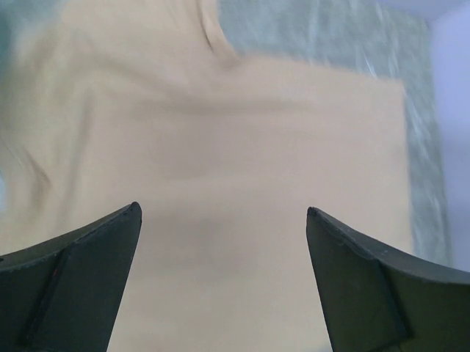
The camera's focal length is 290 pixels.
The left-right offset of the tan cloth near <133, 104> with respect to the end effector is 11 centimeters to the left.
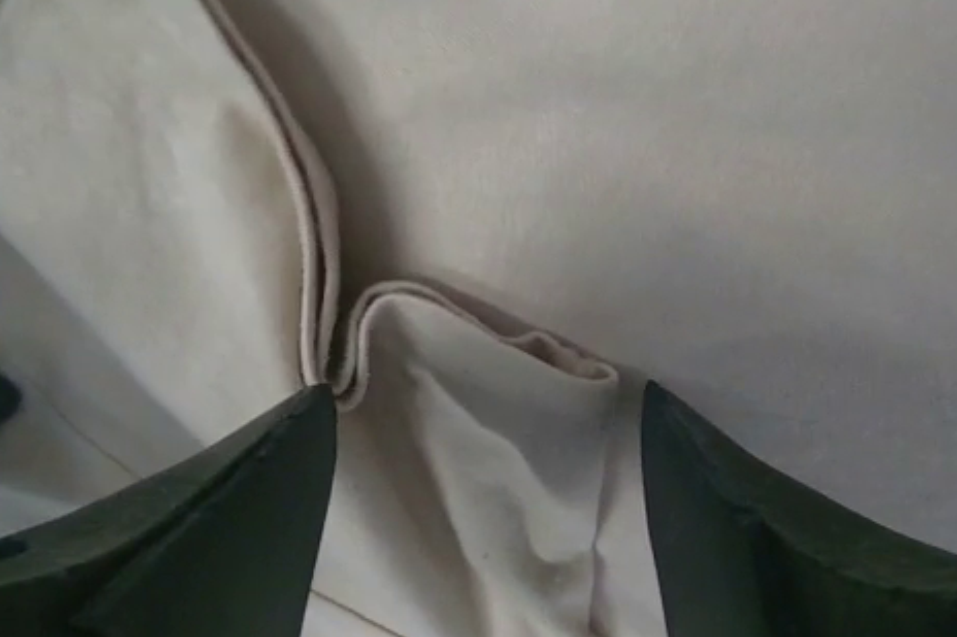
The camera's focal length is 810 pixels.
The left-right offset of the cloth near <766, 106> with respect to the end effector is 4 centimeters to the right.
